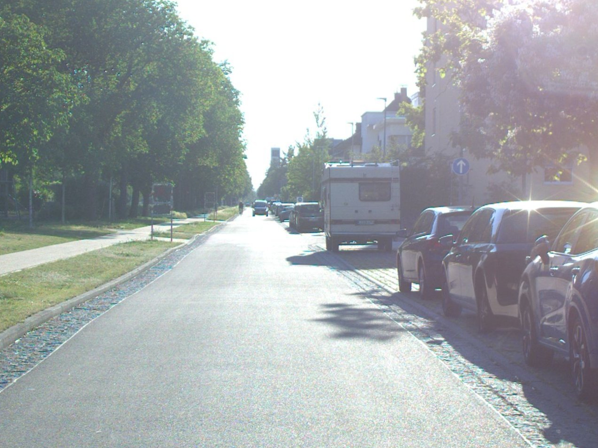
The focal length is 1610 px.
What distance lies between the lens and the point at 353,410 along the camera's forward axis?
38.1ft

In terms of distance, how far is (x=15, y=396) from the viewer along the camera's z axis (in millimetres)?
12586

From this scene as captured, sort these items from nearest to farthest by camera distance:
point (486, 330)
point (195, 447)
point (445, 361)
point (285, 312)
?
point (195, 447), point (445, 361), point (486, 330), point (285, 312)

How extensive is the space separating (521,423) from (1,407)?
3.84 m

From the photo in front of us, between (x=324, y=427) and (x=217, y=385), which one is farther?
(x=217, y=385)

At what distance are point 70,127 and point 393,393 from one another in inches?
1982

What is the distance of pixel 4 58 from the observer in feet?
168

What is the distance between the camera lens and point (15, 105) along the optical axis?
5153 cm

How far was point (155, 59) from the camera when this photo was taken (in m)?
79.7

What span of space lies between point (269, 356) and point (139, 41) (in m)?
65.2

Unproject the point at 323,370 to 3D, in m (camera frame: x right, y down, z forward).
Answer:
(0.21, 1.29, 14.18)

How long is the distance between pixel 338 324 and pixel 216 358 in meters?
4.22

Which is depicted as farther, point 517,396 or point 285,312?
point 285,312

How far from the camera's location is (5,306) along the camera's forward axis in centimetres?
2076

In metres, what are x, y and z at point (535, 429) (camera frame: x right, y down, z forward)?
(1.64, 1.41, 11.14)

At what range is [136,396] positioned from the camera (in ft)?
40.7

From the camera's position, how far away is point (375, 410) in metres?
11.6

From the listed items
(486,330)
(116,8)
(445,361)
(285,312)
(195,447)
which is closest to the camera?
(195,447)

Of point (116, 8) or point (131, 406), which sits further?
point (116, 8)

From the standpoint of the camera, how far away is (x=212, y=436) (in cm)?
1025

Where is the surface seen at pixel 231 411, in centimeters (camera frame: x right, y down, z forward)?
(-48, 132, 1141)

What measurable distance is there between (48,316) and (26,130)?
3242cm

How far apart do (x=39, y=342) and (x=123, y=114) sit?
63528mm
